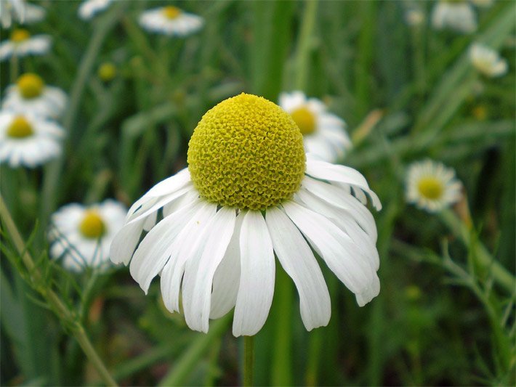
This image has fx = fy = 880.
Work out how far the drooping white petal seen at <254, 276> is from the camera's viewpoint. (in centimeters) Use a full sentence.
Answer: The depth of the drooping white petal seen at <254, 276> is 6.2 cm.
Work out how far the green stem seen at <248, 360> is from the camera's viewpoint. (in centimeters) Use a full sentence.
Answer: The depth of the green stem seen at <248, 360> is 6.4 cm.
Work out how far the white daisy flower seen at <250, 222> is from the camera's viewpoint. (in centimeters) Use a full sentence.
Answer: The depth of the white daisy flower seen at <250, 222> is 6.6 cm.
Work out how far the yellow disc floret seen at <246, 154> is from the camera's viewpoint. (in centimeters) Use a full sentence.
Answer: The depth of the yellow disc floret seen at <246, 154> is 6.7 cm.
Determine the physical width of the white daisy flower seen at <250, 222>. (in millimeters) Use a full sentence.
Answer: A grasp on the white daisy flower seen at <250, 222> requires a jaw opening of about 20 mm.
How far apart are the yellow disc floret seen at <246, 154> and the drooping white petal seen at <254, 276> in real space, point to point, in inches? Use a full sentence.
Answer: The distance separating the yellow disc floret seen at <246, 154> and the drooping white petal seen at <254, 276> is roughly 0.4 in.
